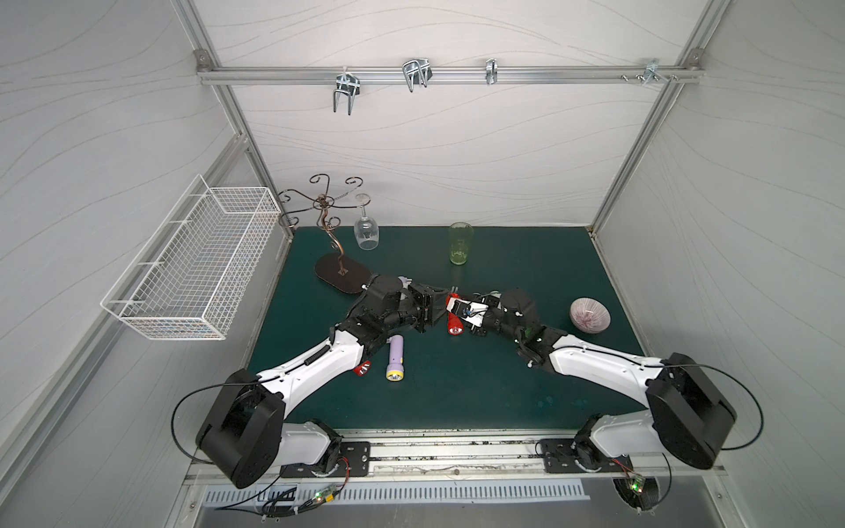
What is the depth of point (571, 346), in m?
0.59
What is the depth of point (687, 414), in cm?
43.4
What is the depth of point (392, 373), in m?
0.85
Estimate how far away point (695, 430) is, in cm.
42.8
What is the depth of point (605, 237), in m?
1.24
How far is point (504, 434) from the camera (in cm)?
80.9
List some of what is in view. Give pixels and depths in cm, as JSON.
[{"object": "pink striped bowl", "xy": [590, 315], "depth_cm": 98.4}, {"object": "metal wine glass rack", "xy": [345, 273], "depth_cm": 108.6}, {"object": "aluminium base rail", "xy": [402, 456], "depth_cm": 76.2}, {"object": "clear wine glass", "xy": [367, 231], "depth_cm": 91.4}, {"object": "green glass tumbler", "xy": [461, 233], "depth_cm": 106.9}]
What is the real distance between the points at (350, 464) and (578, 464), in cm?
52.3
